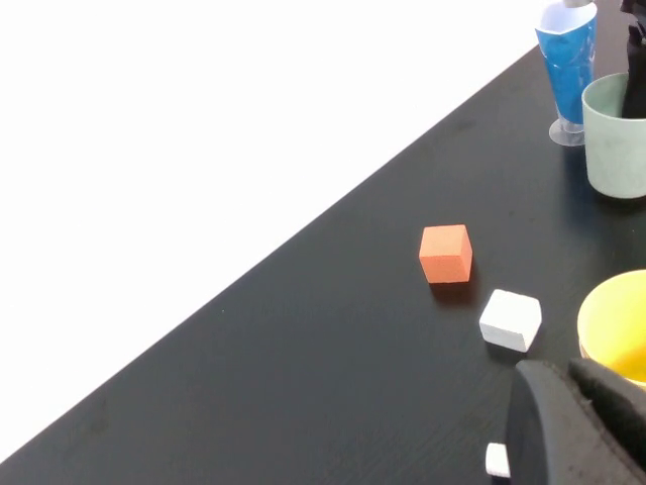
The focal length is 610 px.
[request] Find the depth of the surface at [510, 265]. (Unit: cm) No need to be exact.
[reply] 54 cm.
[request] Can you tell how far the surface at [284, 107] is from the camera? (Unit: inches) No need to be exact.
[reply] 24 in.
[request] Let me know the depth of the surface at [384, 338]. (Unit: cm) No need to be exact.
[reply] 53 cm.
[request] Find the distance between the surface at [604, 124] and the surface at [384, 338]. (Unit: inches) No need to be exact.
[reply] 10 in.
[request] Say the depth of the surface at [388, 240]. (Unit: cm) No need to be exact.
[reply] 62 cm.
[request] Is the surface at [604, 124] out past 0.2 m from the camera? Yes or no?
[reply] Yes.
